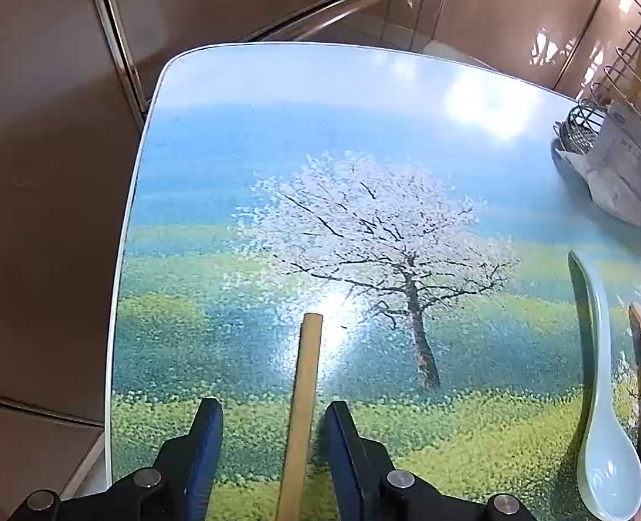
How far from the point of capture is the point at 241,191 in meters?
0.17

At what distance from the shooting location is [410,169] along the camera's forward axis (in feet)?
0.62

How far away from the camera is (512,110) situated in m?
0.25

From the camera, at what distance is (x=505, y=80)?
0.898ft

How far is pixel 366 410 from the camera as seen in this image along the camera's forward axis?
12.6cm

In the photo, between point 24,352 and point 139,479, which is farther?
point 24,352

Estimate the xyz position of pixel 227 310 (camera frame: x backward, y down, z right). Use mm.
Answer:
(-138, 19, -36)

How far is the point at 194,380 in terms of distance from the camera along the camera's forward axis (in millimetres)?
122

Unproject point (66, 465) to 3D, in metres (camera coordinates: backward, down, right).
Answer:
(-0.339, 0.268, -0.339)

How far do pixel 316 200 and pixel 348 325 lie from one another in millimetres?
62

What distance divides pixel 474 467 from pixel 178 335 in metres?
0.13

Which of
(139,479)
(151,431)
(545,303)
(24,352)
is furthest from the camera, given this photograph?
(24,352)

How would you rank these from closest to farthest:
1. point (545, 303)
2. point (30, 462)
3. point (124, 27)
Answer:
1. point (545, 303)
2. point (124, 27)
3. point (30, 462)

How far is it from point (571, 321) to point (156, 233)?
21.3cm

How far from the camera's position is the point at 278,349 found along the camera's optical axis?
133 mm

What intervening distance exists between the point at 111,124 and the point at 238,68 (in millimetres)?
101

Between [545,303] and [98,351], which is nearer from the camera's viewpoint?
[545,303]

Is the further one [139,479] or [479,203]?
[479,203]

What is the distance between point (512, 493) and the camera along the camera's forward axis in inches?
4.50

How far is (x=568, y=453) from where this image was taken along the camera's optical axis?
0.12 meters

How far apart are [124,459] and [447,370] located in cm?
13.2

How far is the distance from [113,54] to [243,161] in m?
0.14

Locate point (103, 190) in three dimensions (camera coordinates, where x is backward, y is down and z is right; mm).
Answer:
(-248, -62, -169)
